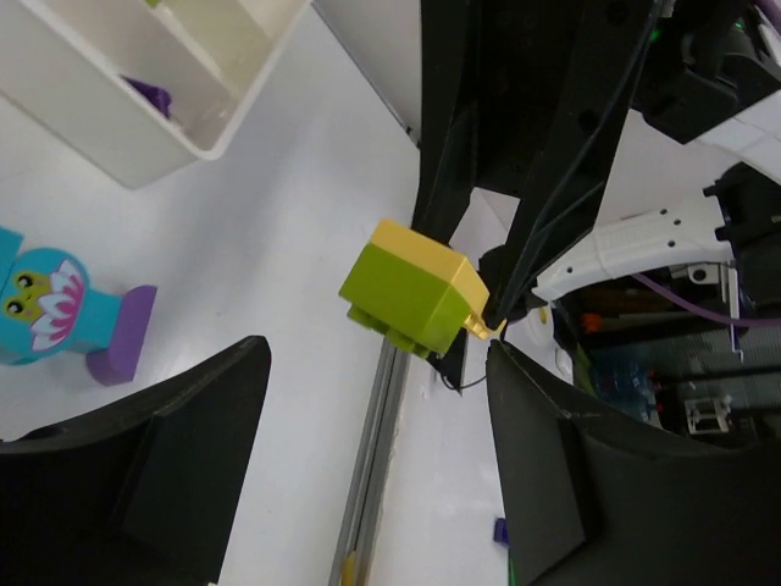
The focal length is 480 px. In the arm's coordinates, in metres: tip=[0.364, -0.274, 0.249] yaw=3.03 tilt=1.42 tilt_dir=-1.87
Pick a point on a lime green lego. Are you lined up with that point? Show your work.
Lime green lego: at (399, 299)
Where the gripper would land if lowered vertically: (371, 350)
Gap right in the image ≈ -0.004 m
Gap up in the image ≈ 0.012 m
Image right, in the arm's axes = (cos(yaw), sin(yaw)) = (cos(3.03), sin(3.03)) = (-0.994, 0.111)
Image up, in the arm's axes = (-sin(yaw), cos(yaw)) = (-0.111, -0.994)
Move = gap right · image right + gap up · image up = -0.004 · (-0.994, 0.111) + 0.012 · (-0.111, -0.994) = (0.003, -0.012) m
Goal = tip + move = (0.364, -0.274) + (0.003, -0.012) = (0.367, -0.286) m
Length of the move = √(0.003² + (-0.012)²) = 0.012 m
Lined up (within 0.02 m)? 0.012 < 0.02, so yes
